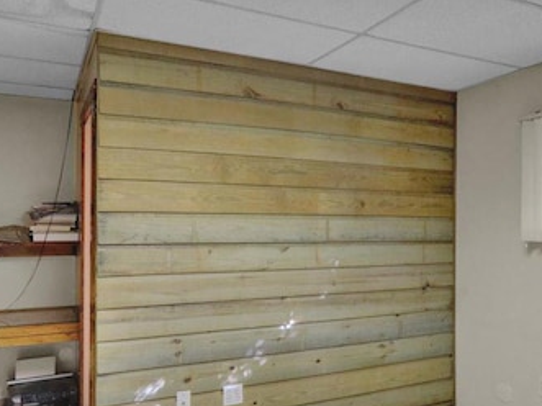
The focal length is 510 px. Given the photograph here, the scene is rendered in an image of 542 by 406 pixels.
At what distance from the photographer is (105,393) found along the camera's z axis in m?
2.73

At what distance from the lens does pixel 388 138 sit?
360cm

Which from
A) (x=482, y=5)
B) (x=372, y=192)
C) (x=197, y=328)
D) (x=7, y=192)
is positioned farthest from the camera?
(x=7, y=192)

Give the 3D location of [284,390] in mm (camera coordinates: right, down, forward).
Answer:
(86, 1195, 3177)

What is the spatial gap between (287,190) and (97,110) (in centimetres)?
119

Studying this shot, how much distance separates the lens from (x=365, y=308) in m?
3.47

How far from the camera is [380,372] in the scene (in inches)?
138

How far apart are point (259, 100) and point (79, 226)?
183 centimetres

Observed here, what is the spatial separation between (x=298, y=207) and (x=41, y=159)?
2298 mm

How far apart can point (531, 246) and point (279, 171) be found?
1695 mm

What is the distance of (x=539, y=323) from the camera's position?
3.15 meters

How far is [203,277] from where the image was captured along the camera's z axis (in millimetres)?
3005

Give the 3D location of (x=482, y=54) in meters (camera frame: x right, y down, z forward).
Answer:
(1.25, -0.87, 3.06)

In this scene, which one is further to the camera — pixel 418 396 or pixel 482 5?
pixel 418 396

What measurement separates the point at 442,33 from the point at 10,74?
2790 mm

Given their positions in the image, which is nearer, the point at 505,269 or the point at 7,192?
the point at 505,269

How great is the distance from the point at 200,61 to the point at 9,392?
281 centimetres

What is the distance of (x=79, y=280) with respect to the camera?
404 cm

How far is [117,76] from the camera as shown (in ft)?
9.35

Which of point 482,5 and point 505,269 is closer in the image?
point 482,5

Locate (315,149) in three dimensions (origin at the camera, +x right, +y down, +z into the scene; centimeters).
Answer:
(29, -34, 335)

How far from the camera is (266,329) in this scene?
315 cm

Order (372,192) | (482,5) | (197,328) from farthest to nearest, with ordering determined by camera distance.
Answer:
(372,192) > (197,328) > (482,5)
